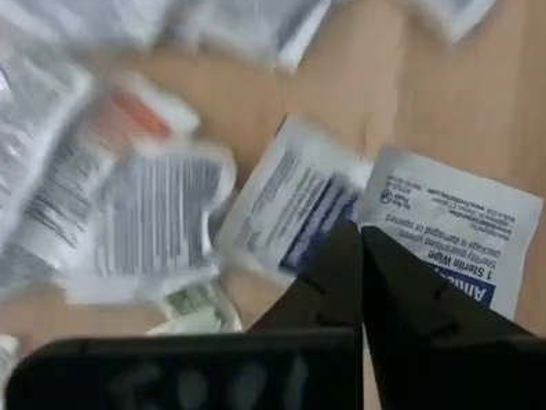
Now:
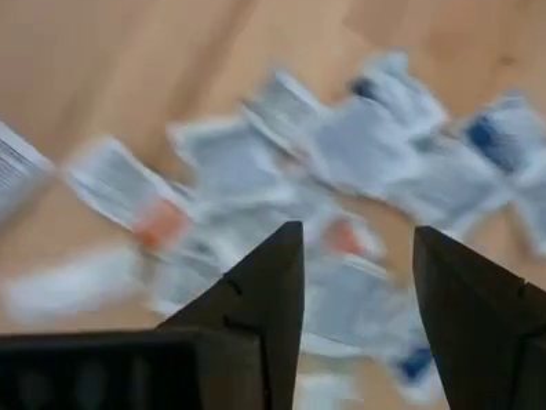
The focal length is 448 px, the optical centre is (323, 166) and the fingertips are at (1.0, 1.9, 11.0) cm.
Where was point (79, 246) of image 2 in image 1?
out of view
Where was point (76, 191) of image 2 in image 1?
out of view
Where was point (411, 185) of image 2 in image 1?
out of view
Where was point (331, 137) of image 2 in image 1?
out of view
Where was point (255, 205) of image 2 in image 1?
out of view
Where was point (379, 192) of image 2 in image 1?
[143, 27]
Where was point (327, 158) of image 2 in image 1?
[36, 9]
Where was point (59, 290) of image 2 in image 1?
out of view
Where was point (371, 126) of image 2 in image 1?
out of view
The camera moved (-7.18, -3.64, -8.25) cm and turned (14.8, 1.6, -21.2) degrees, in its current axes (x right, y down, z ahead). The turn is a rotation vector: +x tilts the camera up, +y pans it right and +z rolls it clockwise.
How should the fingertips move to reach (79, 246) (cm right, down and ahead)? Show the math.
In image 1: out of view, so can't triangulate
Estimated depth ≈ 19.8 cm
Right of the camera = (x − centre x) × depth ÷ focal length = (79 − 323) × 19.8 ÷ 448 = -10.8 cm
Down from the camera = (y − centre y) × depth ÷ focal length = (246 − 166) × 19.8 ÷ 448 = 3.5 cm
From the fingertips = (right, down, depth) − fingertips = (-10.8, 3.5, 19.8) − (1.0, 1.9, 11.0) = (-11.8, 1.6, 8.8) cm
If I closed now, would that point be between the fingertips? no
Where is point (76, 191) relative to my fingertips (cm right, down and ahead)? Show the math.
In image 1: out of view, so can't triangulate
Estimated depth ≈ 20.0 cm
Right of the camera = (x − centre x) × depth ÷ focal length = (76 − 323) × 20.0 ÷ 448 = -11.0 cm
Down from the camera = (y − centre y) × depth ÷ focal length = (191 − 166) × 20.0 ÷ 448 = 1.1 cm
From the fingertips = (right, down, depth) − fingertips = (-11.0, 1.1, 20.0) − (1.0, 1.9, 11.0) = (-12.0, -0.8, 9.0) cm
If I closed now, would that point be between the fingertips? no
